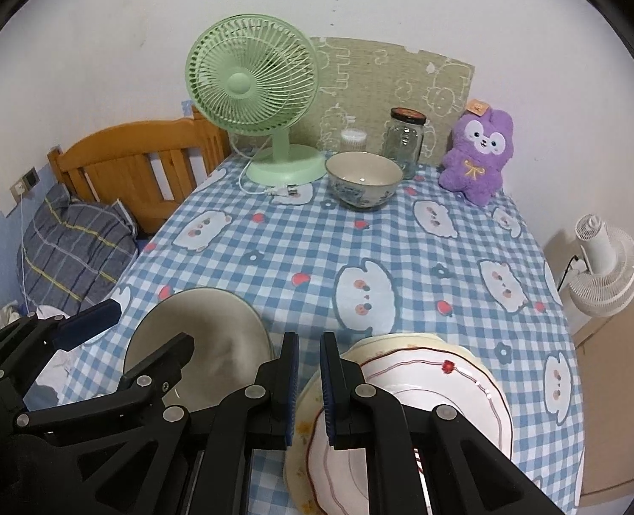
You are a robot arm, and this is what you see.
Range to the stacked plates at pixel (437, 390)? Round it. 19 cm.
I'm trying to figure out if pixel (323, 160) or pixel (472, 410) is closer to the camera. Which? Pixel (472, 410).
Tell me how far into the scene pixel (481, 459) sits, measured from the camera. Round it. 4 cm.
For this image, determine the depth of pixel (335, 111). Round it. 52 cm.
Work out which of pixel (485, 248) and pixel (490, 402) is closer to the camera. Pixel (490, 402).
